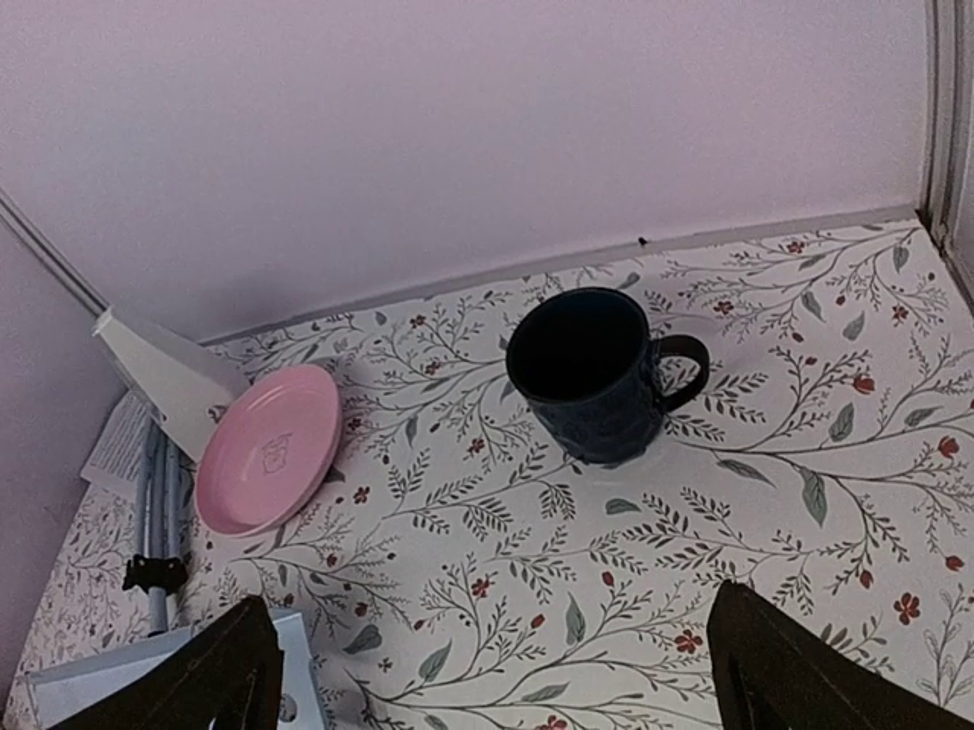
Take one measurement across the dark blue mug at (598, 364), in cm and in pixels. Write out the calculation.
Actual span ≈ 11.1 cm
Opposite edges: (537, 306), (661, 423)
Apparent span = √((661 − 537)² + (423 − 306)²) = 170 px
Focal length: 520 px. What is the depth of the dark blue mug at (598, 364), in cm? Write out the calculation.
Distance from the camera = focal length × actual span ÷ apparent span = 520 × 11.1 ÷ 170 = 34.0 cm
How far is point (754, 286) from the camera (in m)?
0.374
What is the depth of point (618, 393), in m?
0.278
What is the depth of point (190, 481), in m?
0.537
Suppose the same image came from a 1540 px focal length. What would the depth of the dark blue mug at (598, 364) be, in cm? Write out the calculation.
Distance from the camera = focal length × actual span ÷ apparent span = 1540 × 11.1 ÷ 170 = 100.6 cm
